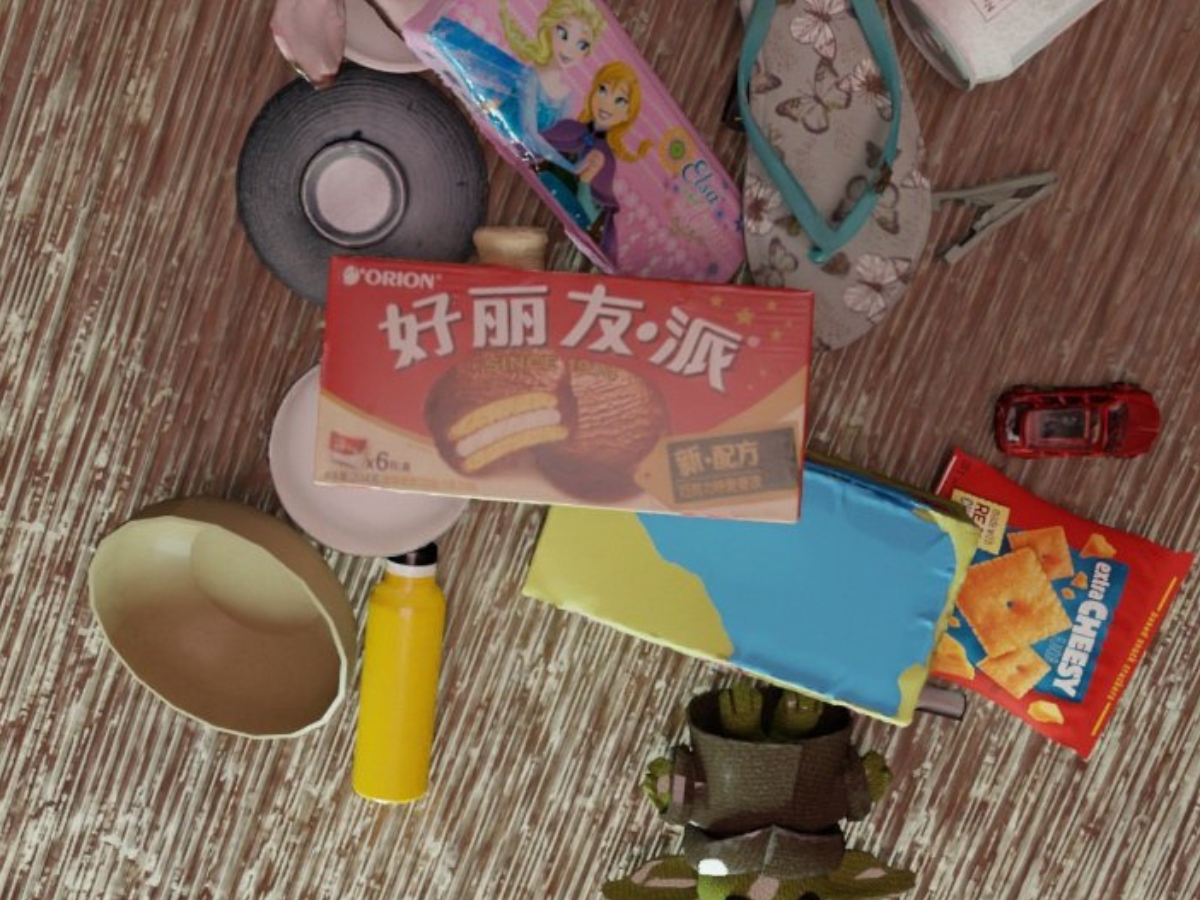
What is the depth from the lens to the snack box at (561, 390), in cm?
77.0
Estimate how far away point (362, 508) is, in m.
0.81
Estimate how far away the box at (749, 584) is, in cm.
84.3
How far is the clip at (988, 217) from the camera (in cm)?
85.4
